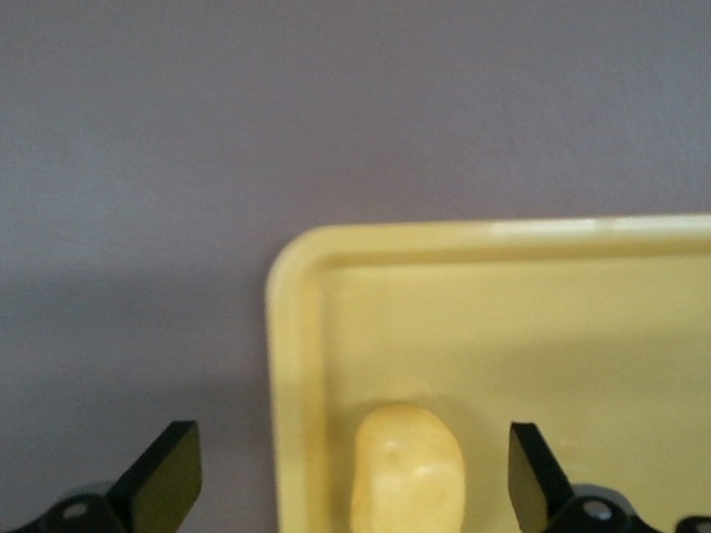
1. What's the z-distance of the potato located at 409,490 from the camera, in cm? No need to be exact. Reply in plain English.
The z-distance from the camera to the potato located at 409,490 is 27 cm.
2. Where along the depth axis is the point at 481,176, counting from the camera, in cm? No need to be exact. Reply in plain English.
From the lens, the point at 481,176 is about 29 cm away.
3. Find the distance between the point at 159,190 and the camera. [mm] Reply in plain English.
The z-distance from the camera to the point at 159,190 is 296 mm.
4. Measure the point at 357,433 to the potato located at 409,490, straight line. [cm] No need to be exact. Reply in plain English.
Taking depth into account, the point at 357,433 and the potato located at 409,490 are 4 cm apart.
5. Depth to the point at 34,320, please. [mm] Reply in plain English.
The depth of the point at 34,320 is 306 mm.
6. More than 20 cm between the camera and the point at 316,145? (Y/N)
Y
